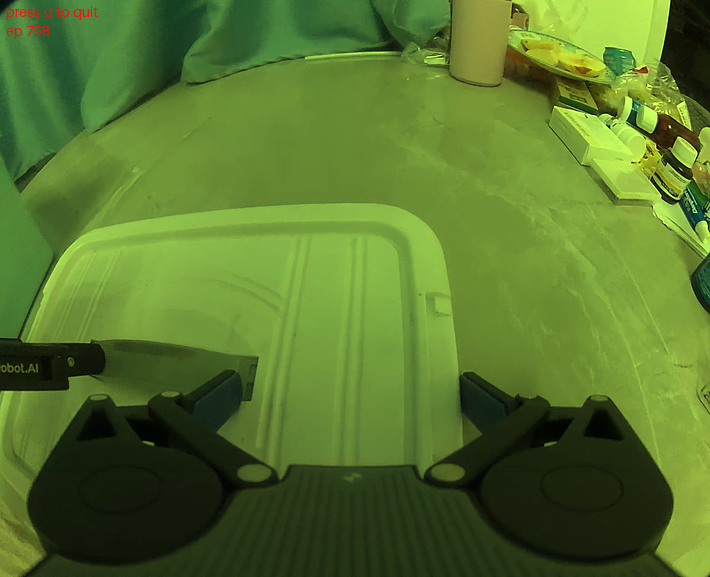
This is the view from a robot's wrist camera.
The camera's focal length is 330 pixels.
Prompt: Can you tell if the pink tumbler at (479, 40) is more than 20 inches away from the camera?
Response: no

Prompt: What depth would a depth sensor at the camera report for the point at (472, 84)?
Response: approx. 14.5 inches

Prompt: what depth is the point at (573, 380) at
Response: approx. 5.8 inches

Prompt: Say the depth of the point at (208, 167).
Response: approx. 10.9 inches

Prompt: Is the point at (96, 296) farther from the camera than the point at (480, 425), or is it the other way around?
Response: the point at (96, 296)

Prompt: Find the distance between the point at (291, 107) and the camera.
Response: approx. 13.5 inches

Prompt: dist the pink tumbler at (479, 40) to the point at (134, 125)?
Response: approx. 21.3 inches

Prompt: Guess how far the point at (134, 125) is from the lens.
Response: approx. 15.8 inches

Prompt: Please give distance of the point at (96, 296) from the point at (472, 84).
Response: approx. 19.5 inches

